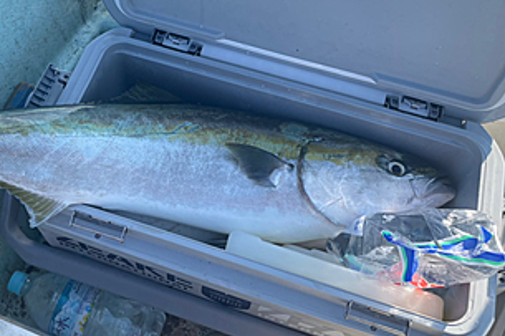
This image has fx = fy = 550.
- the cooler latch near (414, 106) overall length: 8 cm
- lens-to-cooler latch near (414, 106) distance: 79 cm
